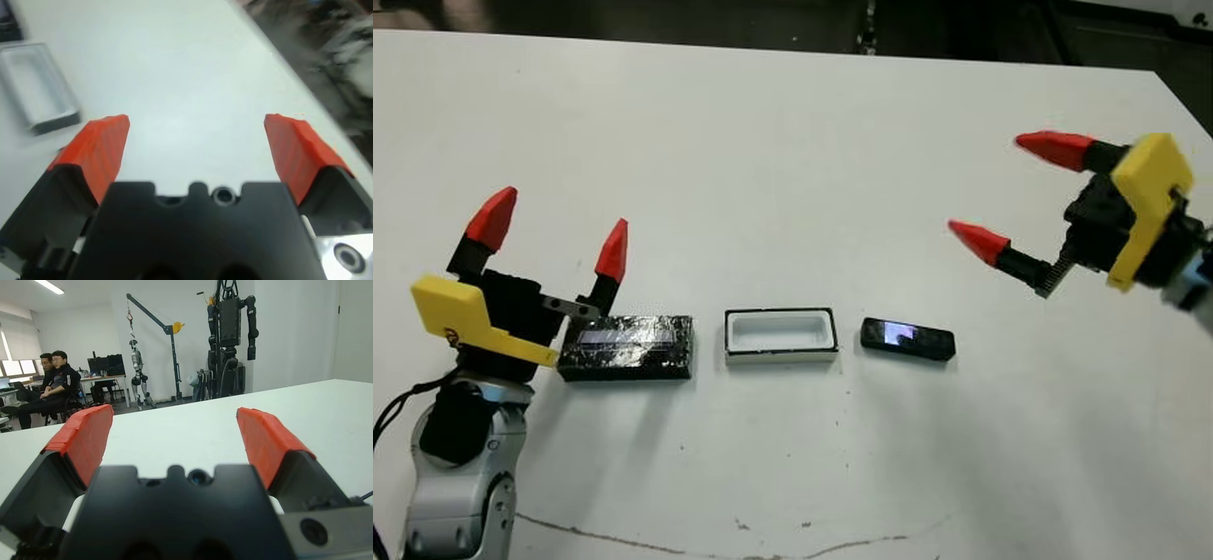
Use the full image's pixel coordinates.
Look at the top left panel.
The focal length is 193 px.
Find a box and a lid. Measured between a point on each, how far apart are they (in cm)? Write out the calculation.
Box: pixel (35, 86), depth ~ 20.6 cm
Lid: pixel (0, 9), depth ~ 21.3 cm
Gap across the image ~ 10.9 cm
Depth gap = 21.3 - 20.6 = 0.7 cm
Total distance = sqrt(gap across the image**2 + depth gap**2) = sqrt(10.9**2 + 0.7**2) = 10.9 cm
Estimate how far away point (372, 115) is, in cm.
242.2
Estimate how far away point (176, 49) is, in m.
0.355
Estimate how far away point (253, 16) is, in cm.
233.8
